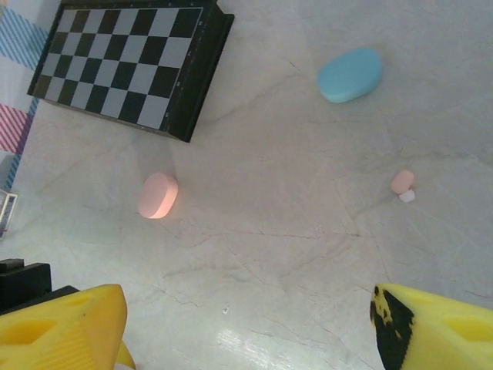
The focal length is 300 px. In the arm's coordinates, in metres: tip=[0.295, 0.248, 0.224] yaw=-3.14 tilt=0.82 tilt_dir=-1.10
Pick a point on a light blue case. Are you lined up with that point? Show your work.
Light blue case: at (351, 75)
Spot straight below the gripper: (347, 275)
Error right in the picture: about 0.025 m
Error up in the picture: about 0.183 m
Picture right, in the arm's axes = (cos(yaw), sin(yaw)) = (cos(-3.14), sin(-3.14)) = (-1.000, -0.002)
Picture up, in the arm's axes = (-sin(yaw), cos(yaw)) = (0.002, -1.000)
Move = error right * picture right + error up * picture up = 0.025 * (-1.000, -0.002) + 0.183 * (0.002, -1.000) = (-0.025, -0.183) m
Goal = tip + move = (0.295, 0.248) + (-0.025, -0.183) = (0.270, 0.065) m
Distance to move = sqrt((-0.025)^2 + (-0.183)^2) = 0.185 m
Lined up (within 0.02 m)? 0.185 >= 0.02, so no
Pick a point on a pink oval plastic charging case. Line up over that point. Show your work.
Pink oval plastic charging case: at (159, 192)
Spot straight below the gripper: (347, 275)
Error right in the picture: about -0.207 m
Error up in the picture: about 0.096 m
Picture right, in the arm's axes = (cos(yaw), sin(yaw)) = (cos(-3.14), sin(-3.14)) = (-1.000, -0.002)
Picture up, in the arm's axes = (-sin(yaw), cos(yaw)) = (0.002, -1.000)
Move = error right * picture right + error up * picture up = -0.207 * (-1.000, -0.002) + 0.096 * (0.002, -1.000) = (0.207, -0.096) m
Goal = tip + move = (0.295, 0.248) + (0.207, -0.096) = (0.502, 0.152) m
Distance to move = sqrt(0.207^2 + (-0.096)^2) = 0.228 m
Lined up before moving (within 0.02 m)? 0.228 >= 0.02, so no
